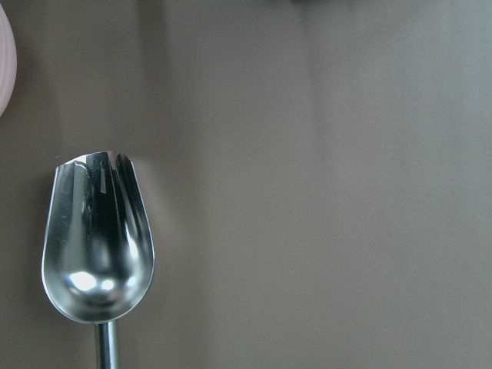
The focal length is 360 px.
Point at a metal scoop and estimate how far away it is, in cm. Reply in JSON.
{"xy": [98, 254], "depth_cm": 30.3}
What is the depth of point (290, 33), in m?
0.322
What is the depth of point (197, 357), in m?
0.342
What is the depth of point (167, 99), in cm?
32.7
